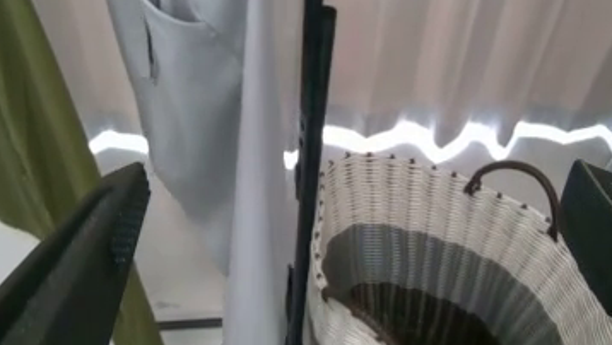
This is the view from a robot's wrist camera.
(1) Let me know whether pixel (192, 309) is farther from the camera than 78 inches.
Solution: nope
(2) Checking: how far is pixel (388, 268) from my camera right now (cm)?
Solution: 103.0 centimeters
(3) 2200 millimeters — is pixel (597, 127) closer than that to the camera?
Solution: yep
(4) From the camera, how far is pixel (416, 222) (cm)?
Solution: 94.8 centimeters
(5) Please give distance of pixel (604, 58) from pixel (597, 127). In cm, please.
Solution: 25.6 centimeters
